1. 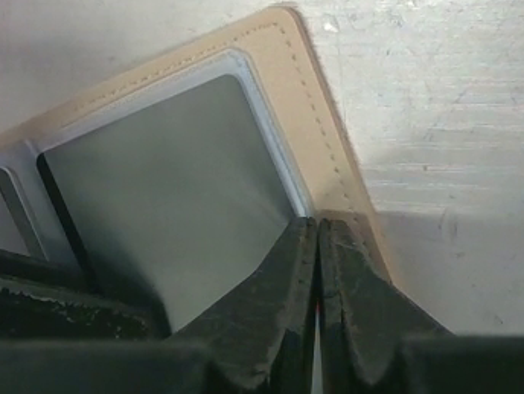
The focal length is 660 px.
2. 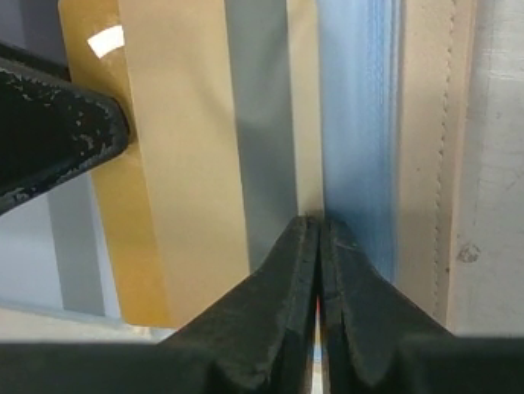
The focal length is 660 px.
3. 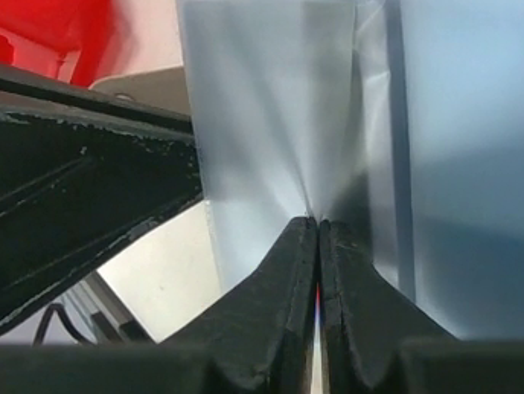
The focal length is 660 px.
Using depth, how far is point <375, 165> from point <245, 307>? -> The distance of point <375, 165> from point <245, 307> is about 0.06 metres.
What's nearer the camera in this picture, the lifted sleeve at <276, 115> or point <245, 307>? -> Between the lifted sleeve at <276, 115> and point <245, 307>, the one closer to the camera is point <245, 307>.
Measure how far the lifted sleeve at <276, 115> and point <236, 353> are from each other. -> The distance of the lifted sleeve at <276, 115> from point <236, 353> is about 0.08 metres.
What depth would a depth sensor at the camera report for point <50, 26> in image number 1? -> Looking through the camera, point <50, 26> in image number 1 is about 0.18 metres away.
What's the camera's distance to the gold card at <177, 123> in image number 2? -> The gold card at <177, 123> in image number 2 sits 0.15 metres from the camera.
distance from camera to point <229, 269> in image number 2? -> The range from the camera to point <229, 269> in image number 2 is 0.16 metres.
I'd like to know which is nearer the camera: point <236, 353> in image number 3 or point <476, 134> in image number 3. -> Of the two, point <236, 353> in image number 3 and point <476, 134> in image number 3, the one nearest the camera is point <236, 353> in image number 3.
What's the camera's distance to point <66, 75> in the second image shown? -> Point <66, 75> in the second image shown appears at a camera distance of 0.15 metres.
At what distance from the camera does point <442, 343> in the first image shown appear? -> The distance between the camera and point <442, 343> in the first image shown comes out to 0.03 metres.
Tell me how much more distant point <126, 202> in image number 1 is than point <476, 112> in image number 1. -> The front-to-back separation from point <476, 112> in image number 1 back to point <126, 202> in image number 1 is 0.05 metres.
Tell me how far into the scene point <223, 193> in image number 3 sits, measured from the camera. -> The distance between the camera and point <223, 193> in image number 3 comes out to 0.17 metres.
